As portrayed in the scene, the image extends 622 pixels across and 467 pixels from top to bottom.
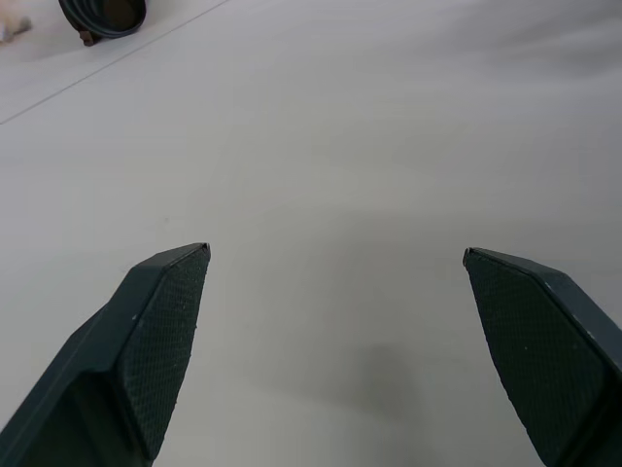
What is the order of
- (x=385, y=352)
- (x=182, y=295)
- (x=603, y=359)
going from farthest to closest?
1. (x=385, y=352)
2. (x=182, y=295)
3. (x=603, y=359)

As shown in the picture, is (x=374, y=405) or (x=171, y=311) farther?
(x=374, y=405)

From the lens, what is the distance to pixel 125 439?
63 millimetres

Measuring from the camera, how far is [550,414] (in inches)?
2.65

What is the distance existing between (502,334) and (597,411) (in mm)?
26

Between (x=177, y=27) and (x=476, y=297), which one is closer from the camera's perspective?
(x=476, y=297)

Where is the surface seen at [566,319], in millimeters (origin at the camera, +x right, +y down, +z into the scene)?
(43, 14, 64)

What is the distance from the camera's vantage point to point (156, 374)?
0.07 m

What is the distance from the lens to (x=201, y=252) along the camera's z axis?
0.317 feet

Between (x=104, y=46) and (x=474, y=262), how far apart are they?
0.45 metres

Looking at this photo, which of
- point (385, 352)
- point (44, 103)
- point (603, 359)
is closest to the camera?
point (603, 359)

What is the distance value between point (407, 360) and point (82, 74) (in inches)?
16.21

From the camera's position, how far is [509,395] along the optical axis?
0.08 meters

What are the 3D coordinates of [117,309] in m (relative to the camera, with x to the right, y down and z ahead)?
(-0.033, 0.013, 0.064)

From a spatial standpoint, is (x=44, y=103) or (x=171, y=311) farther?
(x=44, y=103)

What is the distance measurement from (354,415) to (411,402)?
0.056 ft

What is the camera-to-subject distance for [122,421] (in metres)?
0.06

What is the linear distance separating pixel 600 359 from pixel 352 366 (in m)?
0.07

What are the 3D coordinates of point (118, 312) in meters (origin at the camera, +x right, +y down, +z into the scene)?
(-0.032, 0.013, 0.064)

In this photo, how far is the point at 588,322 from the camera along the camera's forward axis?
0.206 feet

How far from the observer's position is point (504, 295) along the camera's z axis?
0.08 metres

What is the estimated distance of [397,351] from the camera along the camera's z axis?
120 mm

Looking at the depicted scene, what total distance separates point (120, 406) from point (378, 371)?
0.08 meters
